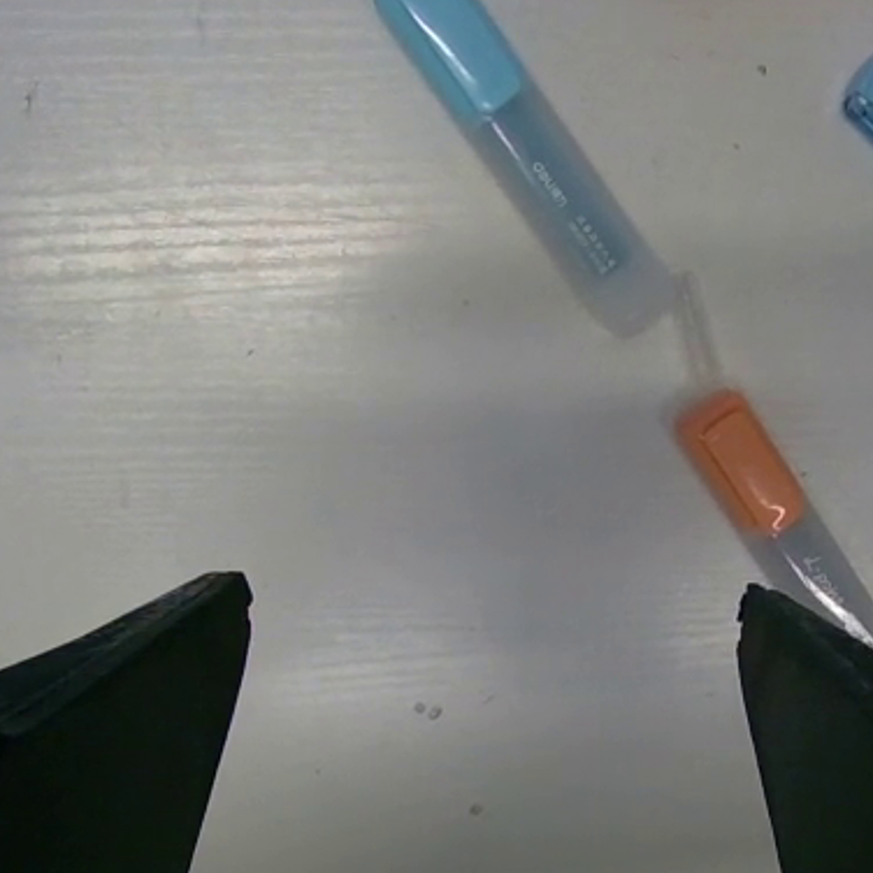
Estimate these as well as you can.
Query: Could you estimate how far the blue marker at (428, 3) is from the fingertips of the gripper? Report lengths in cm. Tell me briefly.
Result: Measured from the fingertips, the blue marker at (428, 3) is 17.2 cm away.
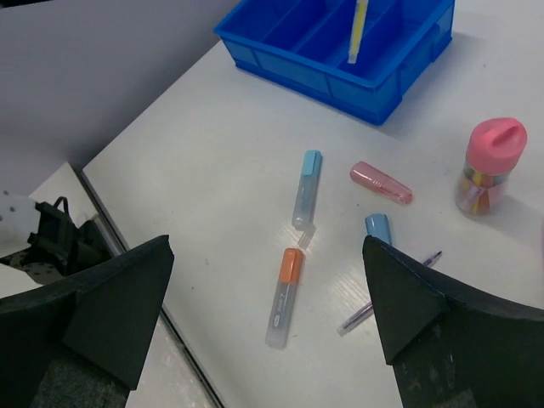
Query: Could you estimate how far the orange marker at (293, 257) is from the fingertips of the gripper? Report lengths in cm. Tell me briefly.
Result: Measured from the fingertips, the orange marker at (293, 257) is 27.3 cm away.
